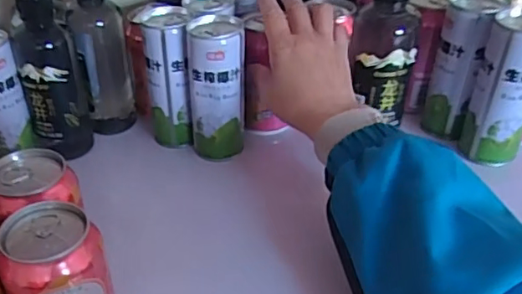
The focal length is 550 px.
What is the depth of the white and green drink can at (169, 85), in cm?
55.9
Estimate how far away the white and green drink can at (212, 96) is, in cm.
53.2
